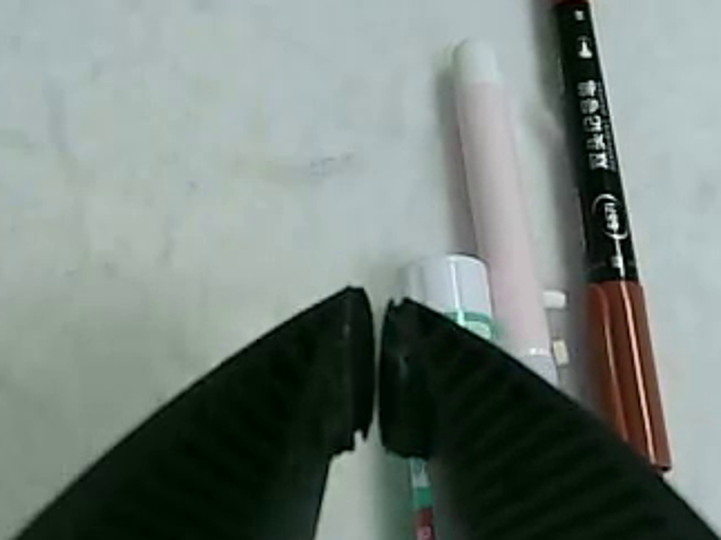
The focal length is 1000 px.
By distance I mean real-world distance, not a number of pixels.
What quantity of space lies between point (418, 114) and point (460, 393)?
0.650 ft

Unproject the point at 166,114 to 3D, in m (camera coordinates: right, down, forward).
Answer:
(-0.058, -0.047, 0.308)

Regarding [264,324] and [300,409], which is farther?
[264,324]

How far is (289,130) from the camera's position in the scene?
1.001 ft

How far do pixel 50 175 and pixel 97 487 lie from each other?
212 mm

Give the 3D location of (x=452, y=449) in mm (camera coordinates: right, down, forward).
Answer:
(10, 20, 111)

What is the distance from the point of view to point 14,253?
288 mm

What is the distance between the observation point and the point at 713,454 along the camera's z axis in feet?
0.850

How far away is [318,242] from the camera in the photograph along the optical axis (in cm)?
28.7

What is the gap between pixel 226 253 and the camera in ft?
0.939

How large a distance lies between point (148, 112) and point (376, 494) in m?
0.134

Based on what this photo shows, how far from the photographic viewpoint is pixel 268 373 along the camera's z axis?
4.82 inches

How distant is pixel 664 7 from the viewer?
1.073 ft

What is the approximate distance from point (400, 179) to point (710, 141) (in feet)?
0.321

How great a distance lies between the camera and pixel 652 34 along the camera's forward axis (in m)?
0.322

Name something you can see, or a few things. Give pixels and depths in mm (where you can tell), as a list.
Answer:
- brown pen (603, 172): 279 mm
- pink pen (501, 193): 285 mm
- glue stick (447, 293)

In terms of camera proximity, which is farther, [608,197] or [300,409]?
[608,197]
